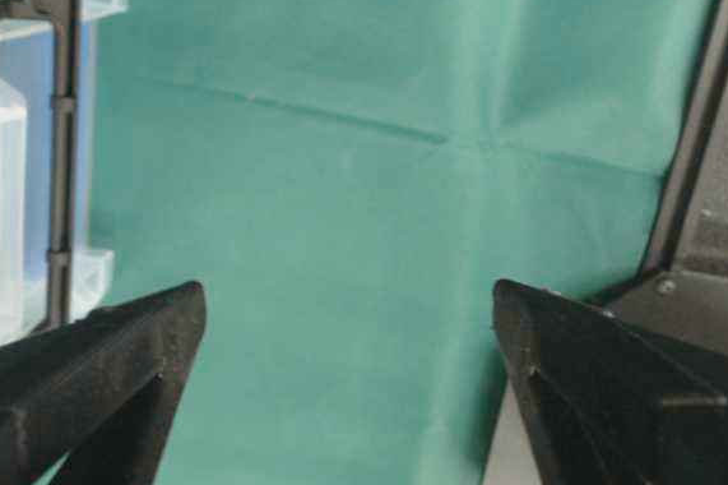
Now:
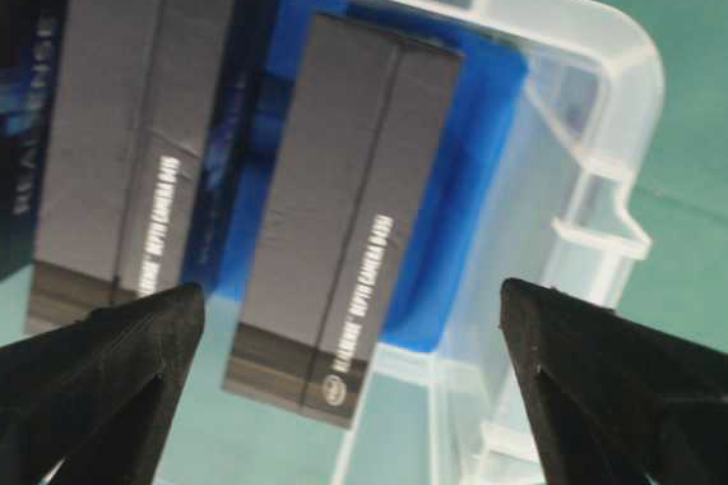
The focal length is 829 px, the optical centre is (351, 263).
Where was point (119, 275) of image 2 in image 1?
out of view
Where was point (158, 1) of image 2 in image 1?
out of view
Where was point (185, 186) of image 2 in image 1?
out of view
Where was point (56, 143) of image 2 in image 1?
out of view
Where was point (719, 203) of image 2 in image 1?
[304, 97]
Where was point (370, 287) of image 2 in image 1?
out of view
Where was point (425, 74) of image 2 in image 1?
out of view
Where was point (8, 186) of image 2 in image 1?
out of view
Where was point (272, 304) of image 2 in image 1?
out of view
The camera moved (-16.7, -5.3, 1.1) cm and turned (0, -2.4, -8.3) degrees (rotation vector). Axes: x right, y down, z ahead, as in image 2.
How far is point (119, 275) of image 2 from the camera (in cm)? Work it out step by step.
In image 1: out of view, so can't triangulate
Depth by eye ≈ 30.6 cm
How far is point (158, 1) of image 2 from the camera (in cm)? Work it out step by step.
In image 1: out of view, so can't triangulate
Depth by eye ≈ 27.4 cm
